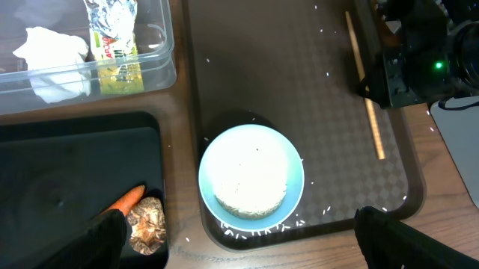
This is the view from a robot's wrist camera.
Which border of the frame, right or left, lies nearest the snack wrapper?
left
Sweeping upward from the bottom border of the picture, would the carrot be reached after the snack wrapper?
no
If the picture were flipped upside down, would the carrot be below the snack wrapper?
no
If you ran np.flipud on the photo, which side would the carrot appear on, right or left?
left
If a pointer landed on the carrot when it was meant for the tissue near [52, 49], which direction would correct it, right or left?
left
